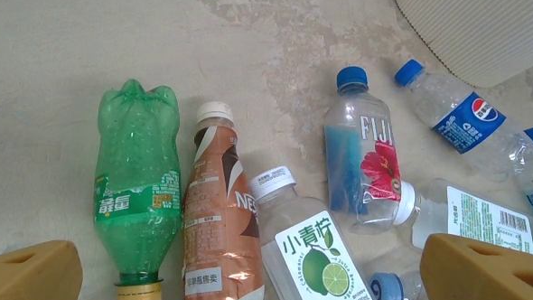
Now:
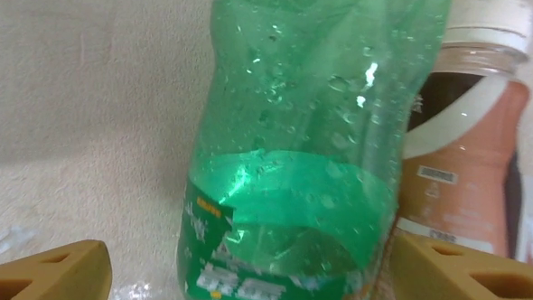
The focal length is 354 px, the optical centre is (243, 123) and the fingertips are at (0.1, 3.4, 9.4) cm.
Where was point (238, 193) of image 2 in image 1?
[109, 167]
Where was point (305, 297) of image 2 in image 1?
[137, 196]
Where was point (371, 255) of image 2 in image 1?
[161, 179]
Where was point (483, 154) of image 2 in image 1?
[214, 151]
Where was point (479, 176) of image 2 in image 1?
[212, 158]
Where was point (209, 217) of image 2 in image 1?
[100, 182]
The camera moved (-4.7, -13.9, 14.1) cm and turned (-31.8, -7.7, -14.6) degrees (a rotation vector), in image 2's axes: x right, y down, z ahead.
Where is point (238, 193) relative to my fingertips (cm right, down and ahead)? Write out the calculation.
Same point in image 1: (109, 167)
Lens distortion: small
Without the rotation = (109, 167) rotated by (31.8, 7.7, 14.6) degrees = (169, -69)
Parallax in y = -69 - 193 = -262 px
Pixels from centre = -69 - 123 = -192 px
Depth = (focal length × move down - pixels from centre × move ahead) / parallax = (354 × (-13.9) - (-192) × 14.1) / (-262) = (-4920.6 - (-2707.2)) / (-262) = -2213.4 / (-262) = 8.4 cm
Right of the camera = (x - centre x) × depth / focal length = (238 - 243) × 8.4 / 354 = -0.1 cm
Down from the camera = (y - centre y) × depth / focal length = (193 - 123) × 8.4 / 354 = 1.7 cm
Offset = (right, down, depth) - fingertips = (-0.1, 1.7, 8.4) - (0.1, 3.4, 9.4) = (-0.2, -1.7, -1.0) cm
Would the fingertips close on that exact spot? no
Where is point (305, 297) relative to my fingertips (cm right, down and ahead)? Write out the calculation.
Same point in image 1: (137, 196)
Lens distortion: small
Without the rotation = (137, 196) rotated by (31.8, 7.7, 14.6) degrees = (194, -29)
Parallax in y = -29 - 297 = -326 px
Pixels from centre = -29 - 123 = -152 px
Depth = (focal length × move down - pixels from centre × move ahead) / parallax = (354 × (-13.9) - (-152) × 14.1) / (-326) = (-4920.6 - (-2143.2)) / (-326) = -2777.4 / (-326) = 8.5 cm
Right of the camera = (x - centre x) × depth / focal length = (305 - 243) × 8.5 / 354 = 1.5 cm
Down from the camera = (y - centre y) × depth / focal length = (297 - 123) × 8.5 / 354 = 4.2 cm
Offset = (right, down, depth) - fingertips = (1.5, 4.2, 8.5) - (0.1, 3.4, 9.4) = (1.4, 0.8, -0.9) cm
Would the fingertips close on that exact spot? yes
